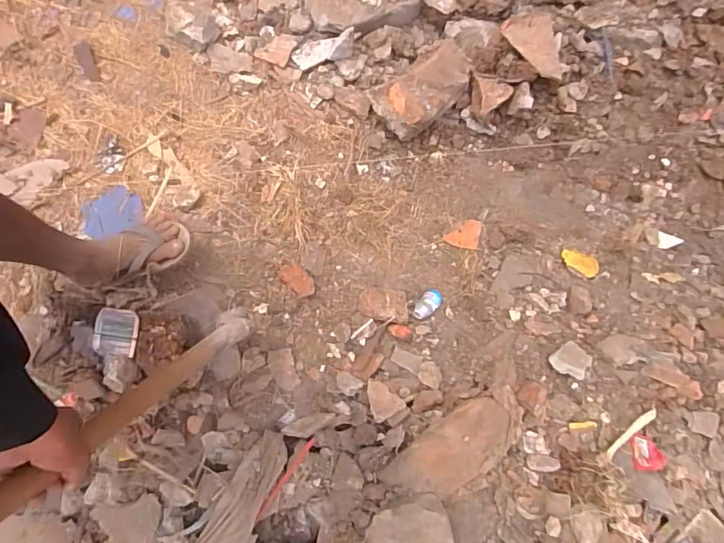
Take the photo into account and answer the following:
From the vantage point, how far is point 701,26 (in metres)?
1.390

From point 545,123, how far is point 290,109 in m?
0.683

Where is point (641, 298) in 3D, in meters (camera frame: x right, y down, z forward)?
(0.637, 0.061, 1.207)

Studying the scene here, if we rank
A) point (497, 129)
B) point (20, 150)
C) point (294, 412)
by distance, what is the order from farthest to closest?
1. point (497, 129)
2. point (20, 150)
3. point (294, 412)

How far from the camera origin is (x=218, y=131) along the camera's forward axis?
1.213m

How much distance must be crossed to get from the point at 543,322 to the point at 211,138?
2.968 ft

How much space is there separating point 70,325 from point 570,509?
0.955 metres

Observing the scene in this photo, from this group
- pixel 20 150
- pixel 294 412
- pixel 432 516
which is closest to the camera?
pixel 432 516

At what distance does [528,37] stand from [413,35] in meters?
0.304

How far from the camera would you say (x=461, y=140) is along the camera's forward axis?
1.339 meters

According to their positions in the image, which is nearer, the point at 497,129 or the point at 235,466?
the point at 235,466

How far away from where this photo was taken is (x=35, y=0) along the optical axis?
3.924 feet

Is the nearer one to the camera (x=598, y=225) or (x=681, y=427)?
(x=681, y=427)

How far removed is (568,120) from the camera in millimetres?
1365

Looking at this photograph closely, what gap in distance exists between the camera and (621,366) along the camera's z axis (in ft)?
3.499

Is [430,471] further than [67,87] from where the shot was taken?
No

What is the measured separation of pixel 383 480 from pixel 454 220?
2.260 feet

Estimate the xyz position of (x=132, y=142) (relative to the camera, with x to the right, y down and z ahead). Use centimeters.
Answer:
(-56.9, -31.8, 115.6)

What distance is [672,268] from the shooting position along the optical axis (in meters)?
1.317

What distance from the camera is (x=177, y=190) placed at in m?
1.128

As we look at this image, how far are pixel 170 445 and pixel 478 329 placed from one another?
70.6 centimetres

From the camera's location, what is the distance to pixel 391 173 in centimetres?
128.8

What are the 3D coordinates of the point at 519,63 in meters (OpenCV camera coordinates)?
(0.391, -0.527, 1.285)
